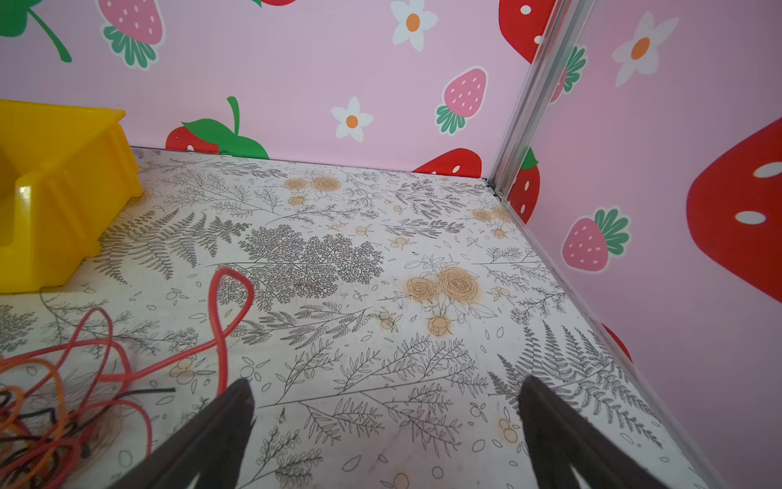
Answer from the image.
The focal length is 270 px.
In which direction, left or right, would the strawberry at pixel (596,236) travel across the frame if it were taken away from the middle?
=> right
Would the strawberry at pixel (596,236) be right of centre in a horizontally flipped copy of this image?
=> no
